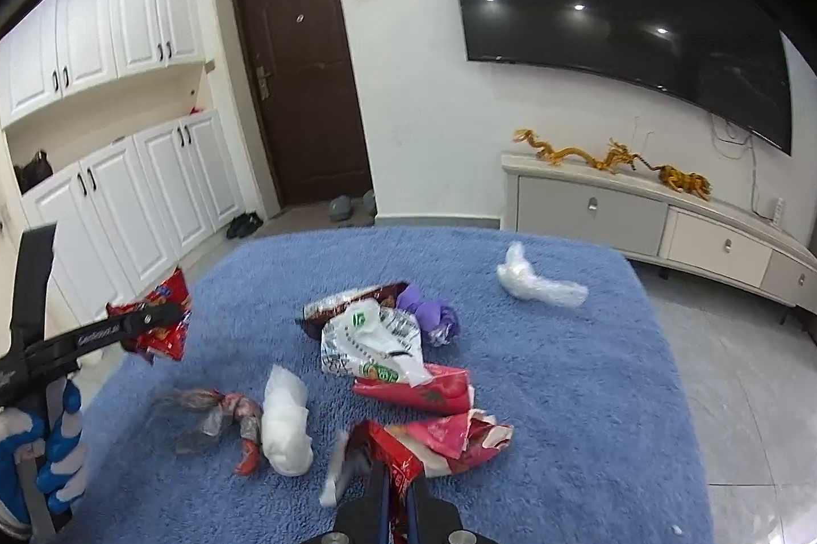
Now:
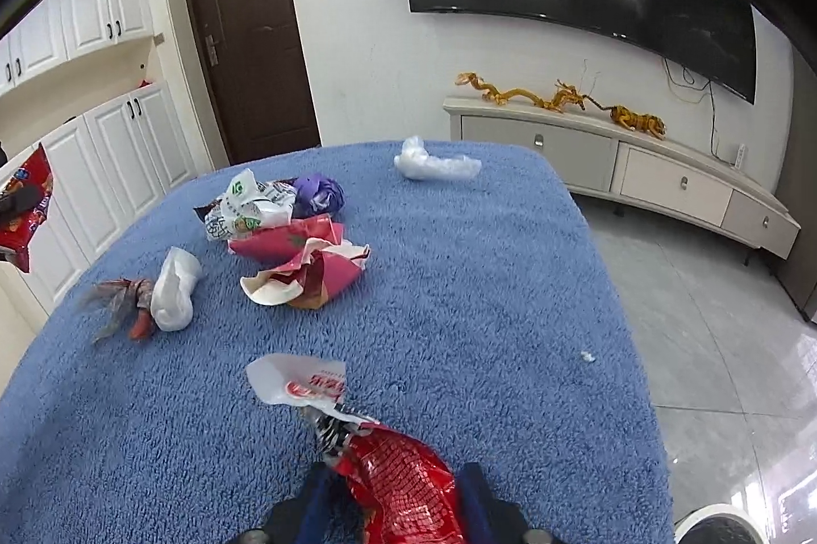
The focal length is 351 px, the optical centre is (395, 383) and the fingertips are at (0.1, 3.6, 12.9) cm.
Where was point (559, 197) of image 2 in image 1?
[652, 328]
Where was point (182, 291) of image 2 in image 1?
[301, 432]
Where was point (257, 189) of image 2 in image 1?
[379, 320]
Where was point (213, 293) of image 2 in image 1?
[327, 429]
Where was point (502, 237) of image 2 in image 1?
[613, 392]
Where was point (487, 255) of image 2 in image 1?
[602, 417]
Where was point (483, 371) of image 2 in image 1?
out of view
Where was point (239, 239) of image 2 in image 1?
[366, 386]
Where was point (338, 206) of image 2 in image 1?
[453, 335]
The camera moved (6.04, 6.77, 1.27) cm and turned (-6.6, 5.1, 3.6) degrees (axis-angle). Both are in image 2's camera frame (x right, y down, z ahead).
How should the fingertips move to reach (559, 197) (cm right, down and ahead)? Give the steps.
Same point in image 1: (652, 328)
Lens distortion: too large to triangulate
Depth by eye ≈ 24.5 cm
Right of the camera ≈ 14.1 cm
Down from the camera ≈ -16.0 cm
From the fingertips = (right, down, depth) − fingertips = (14.1, -16.0, 24.5) − (0.1, 3.6, 12.9) = (14.0, -19.6, 11.6) cm
Would closing now pinch that exact spot? no
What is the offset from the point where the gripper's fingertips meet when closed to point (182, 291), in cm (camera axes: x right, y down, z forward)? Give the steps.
Same point in image 1: (301, 432)
Lens distortion: too large to triangulate
Depth by eye ≈ 18.9 cm
Right of the camera ≈ -13.6 cm
Down from the camera ≈ -5.9 cm
From the fingertips = (right, down, depth) − fingertips = (-13.6, -5.9, 18.9) − (0.1, 3.6, 12.9) = (-13.7, -9.5, 6.0) cm
Would closing now pinch that exact spot? no
